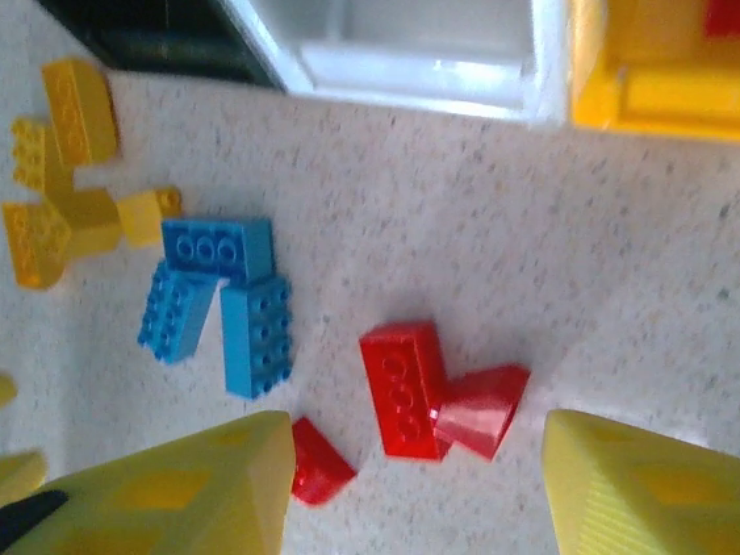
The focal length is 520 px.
Query: Which side border of the image, right or left, has less space between it and the small blue brick seen at column 254, row 311?
Result: Left
Query: Measuring horizontal pixel position from the image's left edge, is the small blue brick seen at column 254, row 311 farther from that edge than the red lego seen at column 402, row 358?
Result: No
